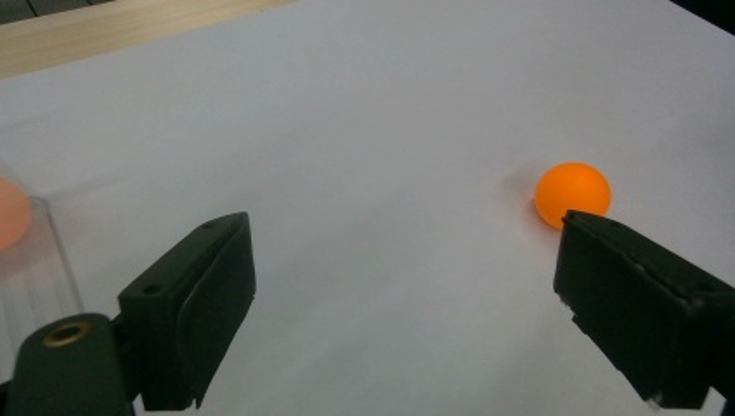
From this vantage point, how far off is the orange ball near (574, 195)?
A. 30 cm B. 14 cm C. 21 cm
C
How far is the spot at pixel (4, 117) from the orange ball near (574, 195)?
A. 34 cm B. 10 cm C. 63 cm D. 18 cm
A
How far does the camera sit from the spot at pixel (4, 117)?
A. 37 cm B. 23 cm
B
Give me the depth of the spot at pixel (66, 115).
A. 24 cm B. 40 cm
A
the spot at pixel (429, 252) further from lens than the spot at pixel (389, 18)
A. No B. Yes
A
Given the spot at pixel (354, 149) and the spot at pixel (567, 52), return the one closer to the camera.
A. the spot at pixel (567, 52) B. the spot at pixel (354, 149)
B
